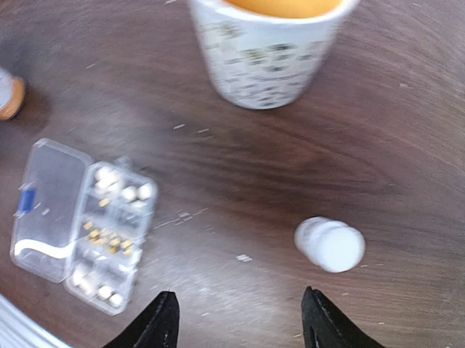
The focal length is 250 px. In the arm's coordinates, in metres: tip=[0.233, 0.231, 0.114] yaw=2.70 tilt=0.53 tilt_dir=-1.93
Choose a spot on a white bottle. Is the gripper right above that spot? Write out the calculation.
White bottle: at (333, 246)
Where the gripper would land: (246, 252)
Gap right in the picture ≈ 0.055 m
Gap up in the picture ≈ 0.014 m
Picture right, in the arm's axes = (cos(yaw), sin(yaw)) = (cos(2.70), sin(2.70)) = (-0.904, 0.427)
Picture up, in the arm's axes = (-sin(yaw), cos(yaw)) = (-0.427, -0.904)
Move = gap right × picture right + gap up × picture up = 0.055 × (-0.904, 0.427) + 0.014 × (-0.427, -0.904) = (-0.056, 0.011) m
Target = tip + move = (0.233, 0.231) + (-0.056, 0.011) = (0.177, 0.242) m
Length of the move = √((-0.056)² + 0.011²) = 0.057 m
Lined up (within 0.02 m)? 0.057 ≥ 0.02, so no
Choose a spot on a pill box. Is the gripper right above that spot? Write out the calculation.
Pill box: at (80, 233)
Where the gripper would land: (246, 252)
Gap right in the picture ≈ -0.157 m
Gap up in the picture ≈ 0.011 m
Picture right, in the arm's axes = (cos(yaw), sin(yaw)) = (cos(2.70), sin(2.70)) = (-0.904, 0.427)
Picture up, in the arm's axes = (-sin(yaw), cos(yaw)) = (-0.427, -0.904)
Move = gap right × picture right + gap up × picture up = -0.157 × (-0.904, 0.427) + 0.011 × (-0.427, -0.904) = (0.137, -0.077) m
Target = tip + move = (0.233, 0.231) + (0.137, -0.077) = (0.370, 0.154) m
Length of the move = √(0.137² + (-0.077)²) = 0.157 m
Lined up (within 0.02 m)? 0.157 ≥ 0.02, so no
